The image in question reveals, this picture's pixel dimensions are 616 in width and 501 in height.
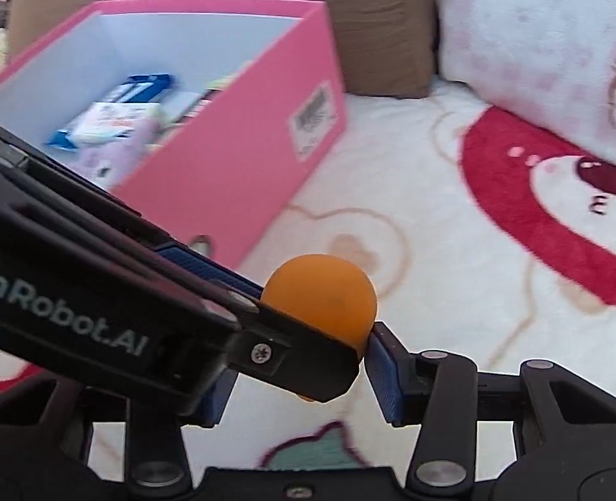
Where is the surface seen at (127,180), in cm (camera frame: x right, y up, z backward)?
(-8.4, 3.2, -21.3)

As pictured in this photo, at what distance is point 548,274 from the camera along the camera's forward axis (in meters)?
0.256

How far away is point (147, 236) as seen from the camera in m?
0.147

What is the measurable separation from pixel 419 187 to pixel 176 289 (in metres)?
0.265

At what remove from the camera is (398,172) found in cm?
33.2

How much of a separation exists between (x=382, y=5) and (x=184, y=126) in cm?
20.1

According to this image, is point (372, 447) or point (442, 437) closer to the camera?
point (442, 437)

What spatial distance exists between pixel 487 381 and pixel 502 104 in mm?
305

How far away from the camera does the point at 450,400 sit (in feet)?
0.272

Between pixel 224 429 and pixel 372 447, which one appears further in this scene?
pixel 224 429

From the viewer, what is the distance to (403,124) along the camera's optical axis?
364 millimetres

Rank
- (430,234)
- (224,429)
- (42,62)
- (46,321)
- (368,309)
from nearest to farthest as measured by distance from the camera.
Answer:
(46,321)
(368,309)
(224,429)
(430,234)
(42,62)

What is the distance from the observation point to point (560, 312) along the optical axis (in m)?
0.239

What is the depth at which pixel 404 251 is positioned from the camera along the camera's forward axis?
0.287 m

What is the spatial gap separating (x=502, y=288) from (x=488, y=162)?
0.351ft

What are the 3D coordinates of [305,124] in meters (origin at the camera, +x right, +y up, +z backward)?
(-0.001, 0.086, -0.321)

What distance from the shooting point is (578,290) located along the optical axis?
0.245 meters
